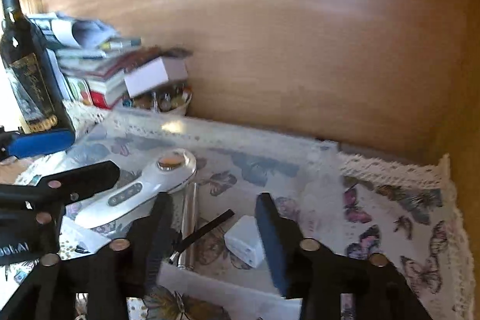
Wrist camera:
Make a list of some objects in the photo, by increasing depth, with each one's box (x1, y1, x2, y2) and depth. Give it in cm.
1. small white box: [224, 216, 265, 267], 18.6 cm
2. silver metal tube: [177, 180, 198, 271], 20.1 cm
3. white handheld device: [75, 149, 196, 228], 24.4 cm
4. book: [55, 46, 139, 60], 28.6 cm
5. book: [46, 49, 73, 101], 30.6 cm
6. small white box: [125, 57, 188, 98], 31.0 cm
7. book: [65, 76, 94, 106], 31.6 cm
8. book: [87, 76, 126, 108], 32.4 cm

